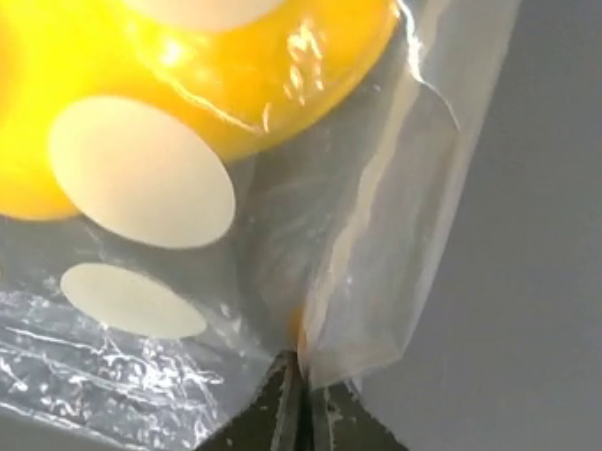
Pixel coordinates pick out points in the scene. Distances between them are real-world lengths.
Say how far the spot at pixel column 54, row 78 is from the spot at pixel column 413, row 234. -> 8.4 cm.
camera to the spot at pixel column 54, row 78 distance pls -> 11.4 cm.
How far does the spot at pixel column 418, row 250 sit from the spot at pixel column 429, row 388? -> 3.3 cm.
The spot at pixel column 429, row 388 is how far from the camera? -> 16.2 cm.
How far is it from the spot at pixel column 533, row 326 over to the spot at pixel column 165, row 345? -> 8.6 cm.
